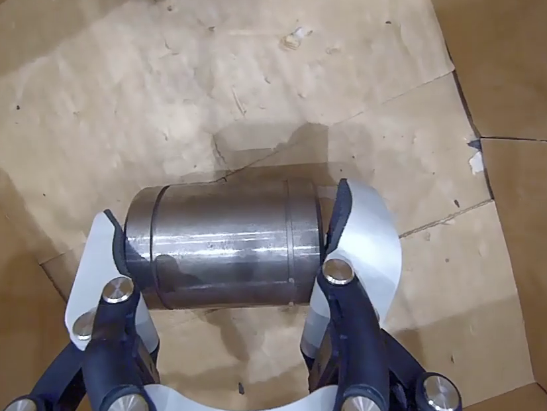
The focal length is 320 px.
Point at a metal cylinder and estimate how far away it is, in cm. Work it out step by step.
Position in the image: (209, 244)
Endpoints: (125, 248), (321, 241)
Size in pixels = √((321 − 125)² + (248 − 241)²) = 196 px
Real size ≈ 6.6 cm
Distance from the camera = focal length × real size / size in pixels = 320 × 6.6 / 196 = 10.8 cm
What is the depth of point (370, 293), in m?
0.09
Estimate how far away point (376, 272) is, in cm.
9.4
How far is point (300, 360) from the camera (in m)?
0.17
